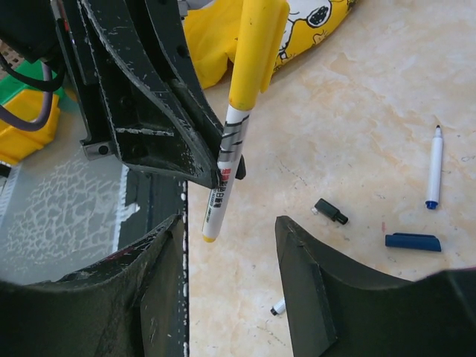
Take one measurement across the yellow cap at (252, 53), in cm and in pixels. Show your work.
Actual size ≈ 1.4 cm
Opposite edges: (236, 51), (276, 57)
Size in pixels = √((276 - 236)² + (57 - 51)²) = 40 px
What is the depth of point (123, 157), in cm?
18.0
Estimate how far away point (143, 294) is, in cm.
8.3
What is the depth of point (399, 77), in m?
0.330
